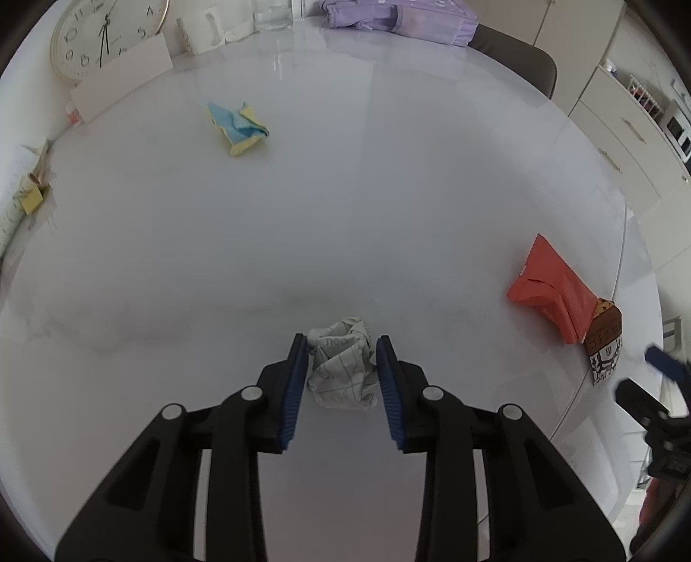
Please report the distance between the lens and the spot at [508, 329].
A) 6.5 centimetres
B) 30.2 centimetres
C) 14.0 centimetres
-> C)
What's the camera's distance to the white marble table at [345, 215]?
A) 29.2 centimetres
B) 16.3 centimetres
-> B)
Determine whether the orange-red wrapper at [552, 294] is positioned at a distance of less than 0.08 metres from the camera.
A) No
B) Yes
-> A)
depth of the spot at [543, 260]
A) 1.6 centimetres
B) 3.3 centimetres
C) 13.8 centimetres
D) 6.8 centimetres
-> C)
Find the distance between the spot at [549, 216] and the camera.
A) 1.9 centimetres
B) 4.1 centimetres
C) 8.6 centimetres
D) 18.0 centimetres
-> D)
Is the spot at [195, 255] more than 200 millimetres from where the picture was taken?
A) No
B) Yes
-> A)
